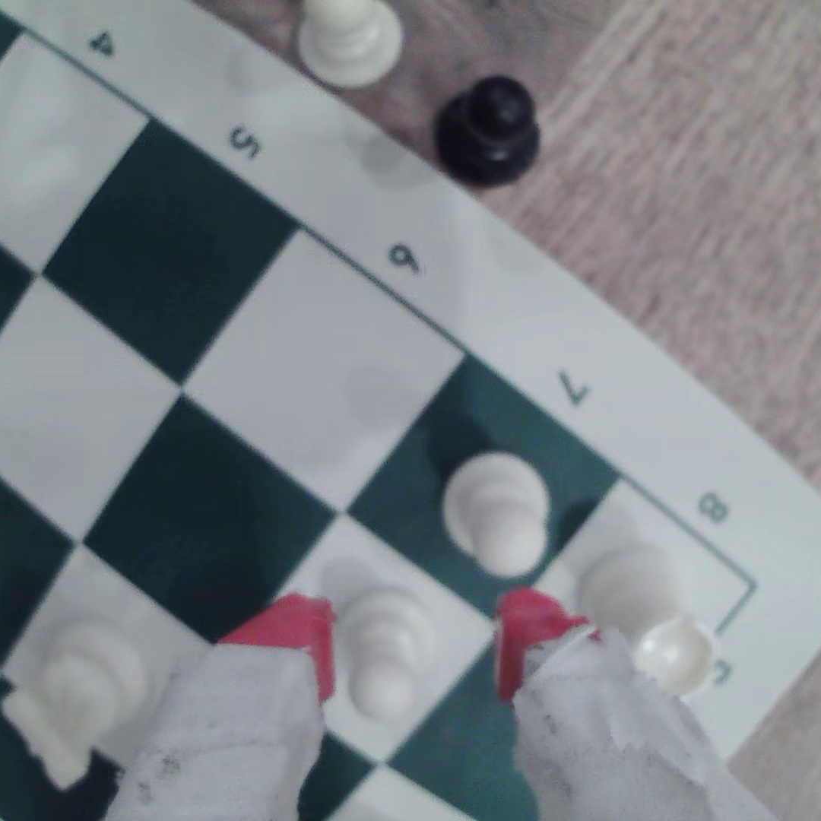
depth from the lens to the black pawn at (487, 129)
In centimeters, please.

about 14 cm

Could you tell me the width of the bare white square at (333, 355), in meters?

about 0.04 m

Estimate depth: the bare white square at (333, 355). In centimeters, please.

about 17 cm

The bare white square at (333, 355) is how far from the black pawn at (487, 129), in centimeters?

about 5 cm

